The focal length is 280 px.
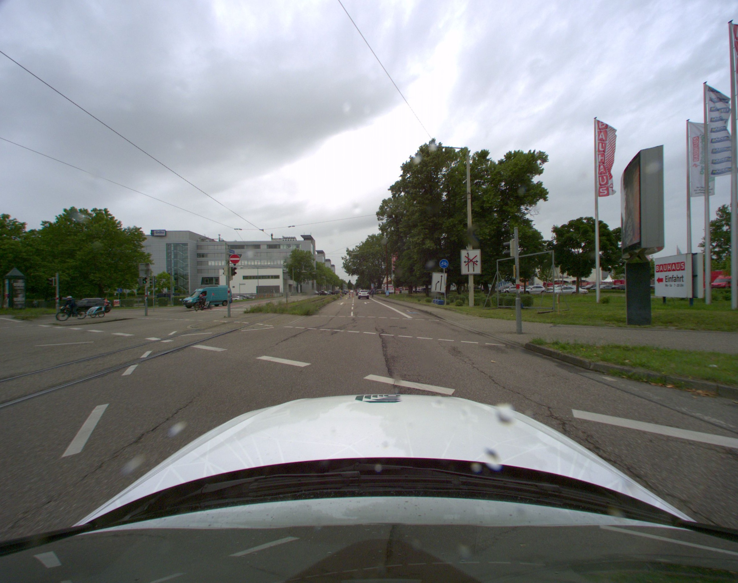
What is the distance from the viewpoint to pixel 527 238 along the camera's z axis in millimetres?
34232

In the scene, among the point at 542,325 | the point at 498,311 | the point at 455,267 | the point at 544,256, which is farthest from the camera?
the point at 455,267

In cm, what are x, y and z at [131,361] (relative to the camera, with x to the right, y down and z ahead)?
(-530, 154, 604)

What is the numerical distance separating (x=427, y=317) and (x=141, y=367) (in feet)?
36.1

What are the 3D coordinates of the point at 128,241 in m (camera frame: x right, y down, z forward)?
(-40.38, -7.90, 45.42)

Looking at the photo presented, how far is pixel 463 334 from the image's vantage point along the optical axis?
8.82 m

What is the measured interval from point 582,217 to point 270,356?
3523 centimetres

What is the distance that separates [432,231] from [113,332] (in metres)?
35.6

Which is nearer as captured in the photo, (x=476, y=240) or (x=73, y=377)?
(x=73, y=377)

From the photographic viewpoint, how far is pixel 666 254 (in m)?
13.9

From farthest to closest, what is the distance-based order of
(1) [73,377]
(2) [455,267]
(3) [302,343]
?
1. (2) [455,267]
2. (3) [302,343]
3. (1) [73,377]

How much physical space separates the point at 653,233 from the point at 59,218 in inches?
2609

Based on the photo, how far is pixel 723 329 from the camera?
8074mm

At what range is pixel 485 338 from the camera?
818 centimetres

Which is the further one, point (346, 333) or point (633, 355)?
point (346, 333)

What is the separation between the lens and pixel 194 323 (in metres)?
13.2

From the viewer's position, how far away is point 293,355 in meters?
6.22

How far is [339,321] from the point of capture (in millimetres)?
12830

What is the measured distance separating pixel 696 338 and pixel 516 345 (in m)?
4.65

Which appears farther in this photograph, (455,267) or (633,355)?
(455,267)

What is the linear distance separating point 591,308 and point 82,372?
59.6 feet

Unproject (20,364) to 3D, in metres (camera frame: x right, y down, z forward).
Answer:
(-7.58, 1.59, 5.92)

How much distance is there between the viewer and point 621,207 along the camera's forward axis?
429 inches
